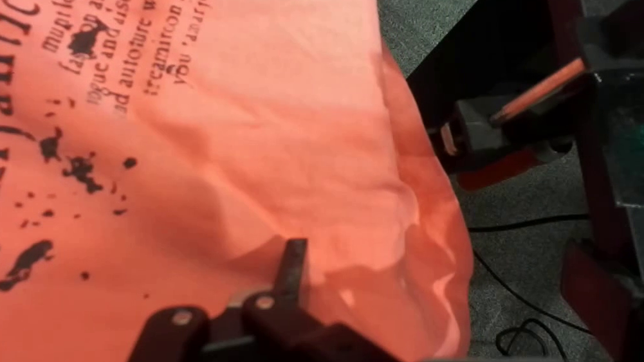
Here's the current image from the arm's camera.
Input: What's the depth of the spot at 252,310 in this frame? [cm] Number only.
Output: 11.2
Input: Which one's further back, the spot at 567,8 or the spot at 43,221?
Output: spot at 567,8
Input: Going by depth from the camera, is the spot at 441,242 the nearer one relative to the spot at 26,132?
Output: No
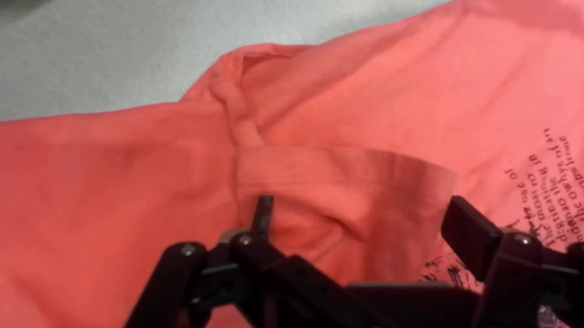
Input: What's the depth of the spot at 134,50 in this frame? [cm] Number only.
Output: 19.4
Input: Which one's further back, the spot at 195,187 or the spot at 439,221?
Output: spot at 195,187
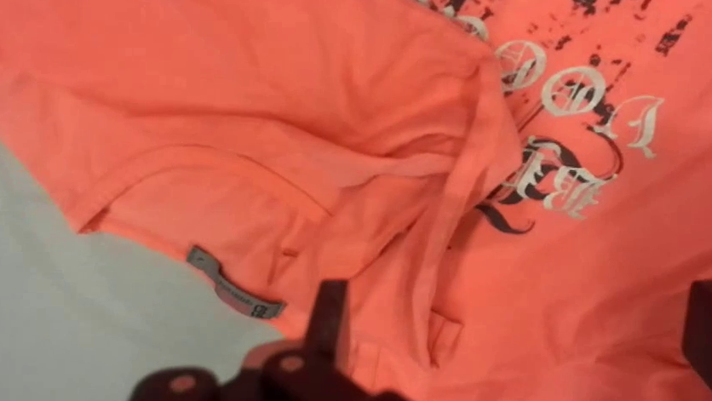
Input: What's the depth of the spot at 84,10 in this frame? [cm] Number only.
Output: 31.0
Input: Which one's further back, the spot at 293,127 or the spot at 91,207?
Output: spot at 91,207
